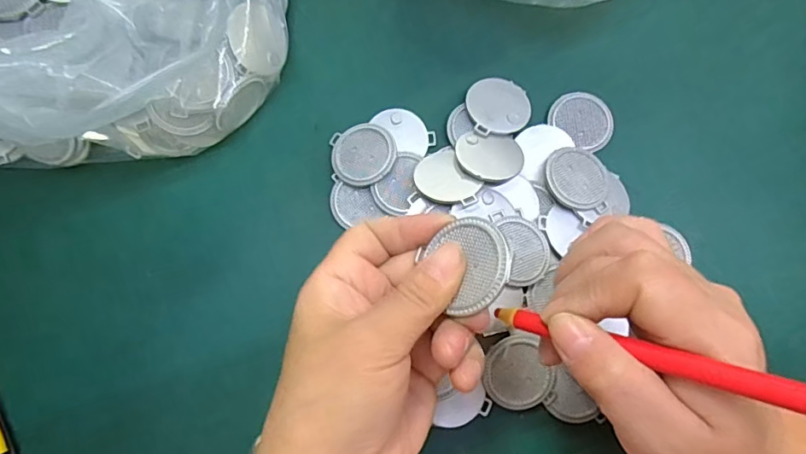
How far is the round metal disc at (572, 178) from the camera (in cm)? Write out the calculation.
Edges: (574, 147), (574, 211)
Actual span ≈ 3.9 cm
Span in pixels = 211 - 147 = 64 px
Focal length ≈ 520 px
Depth = focal length · actual span / span in pixels = 520 · 3.9 / 64 = 31.7 cm
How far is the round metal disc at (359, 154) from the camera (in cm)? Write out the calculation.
Edges: (330, 154), (396, 154)
Actual span ≈ 4.1 cm
Span in pixels = 396 - 330 = 66 px
Depth = focal length · actual span / span in pixels = 520 · 4.1 / 66 = 32.3 cm
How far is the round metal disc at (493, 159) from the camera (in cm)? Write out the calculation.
Edges: (455, 155), (524, 155)
Actual span ≈ 4.1 cm
Span in pixels = 524 - 455 = 69 px
Depth = focal length · actual span / span in pixels = 520 · 4.1 / 69 = 30.9 cm
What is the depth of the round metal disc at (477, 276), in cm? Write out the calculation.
Edges: (447, 224), (491, 304)
Actual span ≈ 3.8 cm
Span in pixels = √((491 - 447)² + (304 - 224)²) = 91 px
Depth = focal length · actual span / span in pixels = 520 · 3.8 / 91 = 21.7 cm
